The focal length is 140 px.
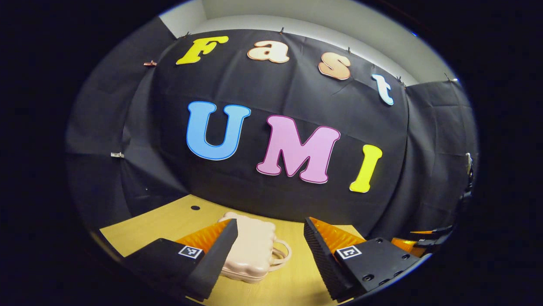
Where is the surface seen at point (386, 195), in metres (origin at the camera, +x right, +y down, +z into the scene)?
(0.780, 0.318, 0.660)

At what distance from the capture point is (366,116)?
62.4 cm

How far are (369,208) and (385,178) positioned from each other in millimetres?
246

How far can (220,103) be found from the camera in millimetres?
649

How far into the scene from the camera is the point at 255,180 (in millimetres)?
690

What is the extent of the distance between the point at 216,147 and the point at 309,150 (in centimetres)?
46.3

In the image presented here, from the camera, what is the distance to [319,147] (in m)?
0.654

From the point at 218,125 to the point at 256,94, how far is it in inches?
10.25

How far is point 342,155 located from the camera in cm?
65.6

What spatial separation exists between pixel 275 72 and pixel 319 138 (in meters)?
0.459

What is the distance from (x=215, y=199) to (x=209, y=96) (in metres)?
0.658

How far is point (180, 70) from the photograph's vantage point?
63.4 centimetres

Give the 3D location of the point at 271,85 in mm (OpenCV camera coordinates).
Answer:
(1, -393, 633)

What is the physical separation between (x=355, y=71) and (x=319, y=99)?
38.9 cm

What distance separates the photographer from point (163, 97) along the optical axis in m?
0.652

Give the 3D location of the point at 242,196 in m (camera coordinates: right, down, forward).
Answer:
(-0.160, 0.266, 0.712)

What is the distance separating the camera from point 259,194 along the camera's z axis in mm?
704

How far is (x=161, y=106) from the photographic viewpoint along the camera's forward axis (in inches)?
25.92
